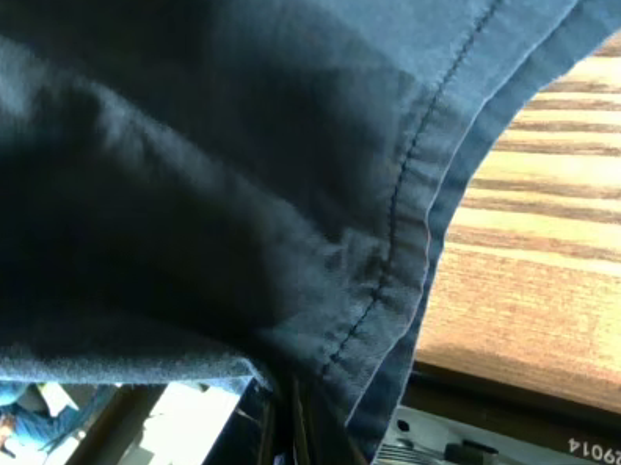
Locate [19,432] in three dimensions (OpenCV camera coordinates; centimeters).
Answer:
(-120.0, 82.7, 207.2)

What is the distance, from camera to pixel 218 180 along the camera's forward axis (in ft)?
0.516

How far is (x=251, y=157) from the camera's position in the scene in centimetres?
15.6

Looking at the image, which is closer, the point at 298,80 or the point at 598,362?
the point at 298,80

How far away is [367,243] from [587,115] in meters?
0.072

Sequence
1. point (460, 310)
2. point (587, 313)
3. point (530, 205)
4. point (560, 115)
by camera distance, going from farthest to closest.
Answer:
point (460, 310) > point (587, 313) > point (530, 205) > point (560, 115)

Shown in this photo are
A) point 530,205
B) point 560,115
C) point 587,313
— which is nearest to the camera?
point 560,115

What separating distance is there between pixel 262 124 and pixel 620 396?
0.186 m

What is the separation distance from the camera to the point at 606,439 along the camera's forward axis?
0.219 meters

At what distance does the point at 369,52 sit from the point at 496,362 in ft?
0.521

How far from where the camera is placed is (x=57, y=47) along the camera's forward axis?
0.157 meters

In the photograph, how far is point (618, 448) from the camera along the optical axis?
214 mm

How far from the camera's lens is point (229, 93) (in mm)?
153

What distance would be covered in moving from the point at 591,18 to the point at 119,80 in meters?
0.133

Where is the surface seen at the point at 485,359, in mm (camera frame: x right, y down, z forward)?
(79, 58, 236)

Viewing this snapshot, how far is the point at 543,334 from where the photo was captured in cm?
21.0

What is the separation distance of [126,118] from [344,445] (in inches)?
5.04

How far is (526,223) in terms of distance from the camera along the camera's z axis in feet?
0.580

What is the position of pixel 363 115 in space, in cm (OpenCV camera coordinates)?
(1.5, -3.4, 14.6)

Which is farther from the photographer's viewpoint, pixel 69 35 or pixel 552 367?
pixel 552 367

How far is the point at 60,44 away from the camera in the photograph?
0.514 feet

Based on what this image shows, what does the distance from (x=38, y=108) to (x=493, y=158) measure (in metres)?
0.148

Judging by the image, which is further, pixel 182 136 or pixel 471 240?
pixel 471 240
